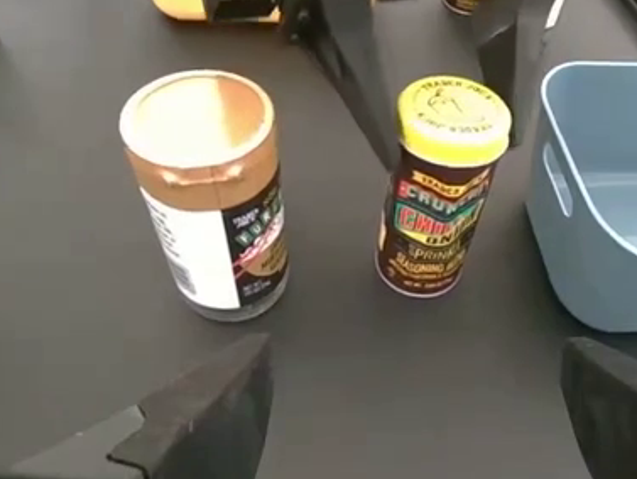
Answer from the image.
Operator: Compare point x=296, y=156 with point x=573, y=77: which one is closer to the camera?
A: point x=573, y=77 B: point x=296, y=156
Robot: A
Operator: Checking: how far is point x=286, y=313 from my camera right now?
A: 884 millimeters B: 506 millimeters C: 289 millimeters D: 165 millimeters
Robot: C
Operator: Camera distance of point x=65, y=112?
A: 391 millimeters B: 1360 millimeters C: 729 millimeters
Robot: A
